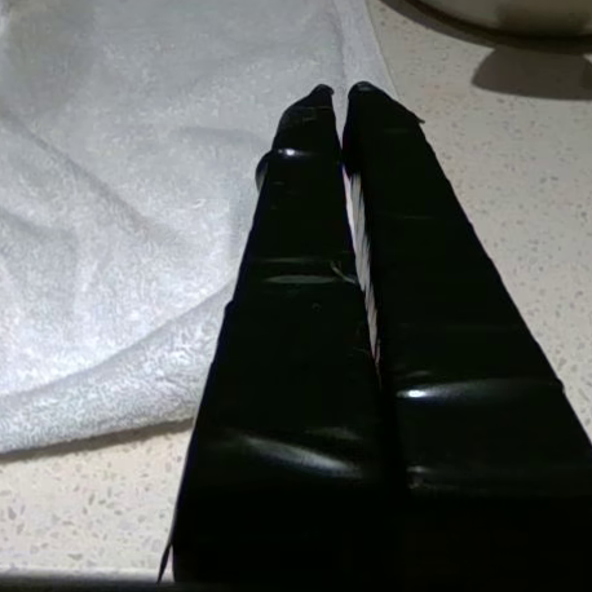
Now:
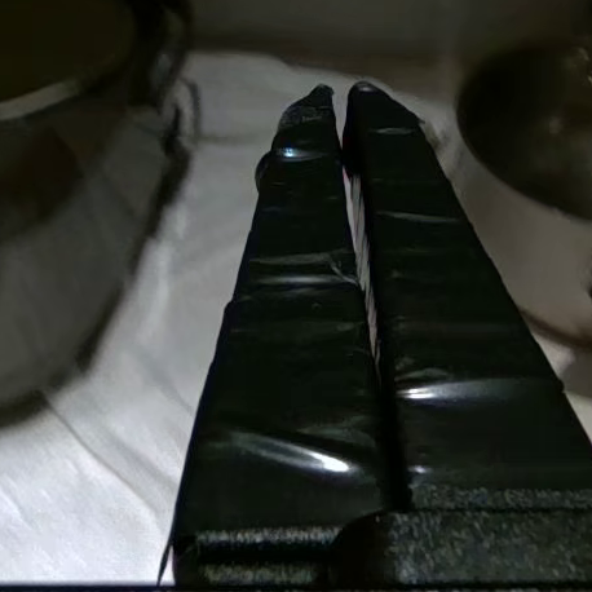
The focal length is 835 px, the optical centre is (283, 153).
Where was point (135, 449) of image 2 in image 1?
out of view
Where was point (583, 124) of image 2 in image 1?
out of view
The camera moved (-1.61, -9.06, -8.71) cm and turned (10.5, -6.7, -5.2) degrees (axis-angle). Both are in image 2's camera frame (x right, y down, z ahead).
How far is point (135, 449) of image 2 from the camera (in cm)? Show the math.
Same point in image 1: out of view, so can't triangulate
Depth by eye ~ 47.4 cm
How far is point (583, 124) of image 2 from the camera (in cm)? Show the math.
Same point in image 1: out of view, so can't triangulate
Depth by eye ~ 65.9 cm
